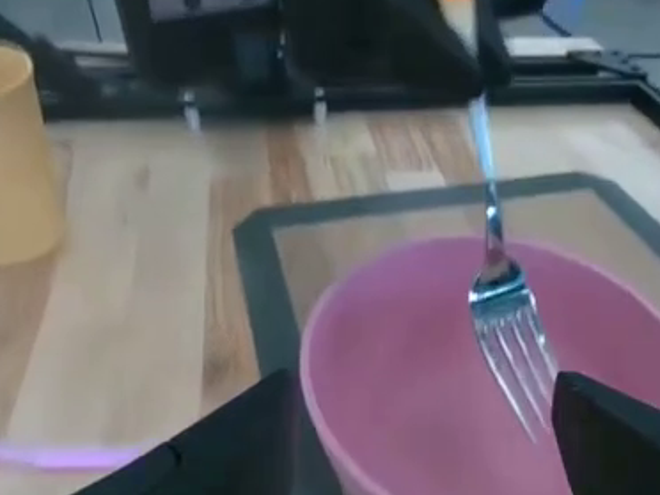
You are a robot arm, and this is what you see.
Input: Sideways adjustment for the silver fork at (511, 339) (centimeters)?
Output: Right: 3.6cm.
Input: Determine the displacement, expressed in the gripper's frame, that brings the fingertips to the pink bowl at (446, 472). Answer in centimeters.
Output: Right: 2.0cm, then down: 10.4cm, then forward: 11.2cm.
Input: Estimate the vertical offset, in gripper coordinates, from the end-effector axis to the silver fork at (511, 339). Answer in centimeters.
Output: Down: 2.6cm.
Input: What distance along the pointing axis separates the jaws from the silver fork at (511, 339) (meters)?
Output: 0.081m.
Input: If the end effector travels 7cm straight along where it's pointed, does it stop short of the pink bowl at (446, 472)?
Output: Yes.
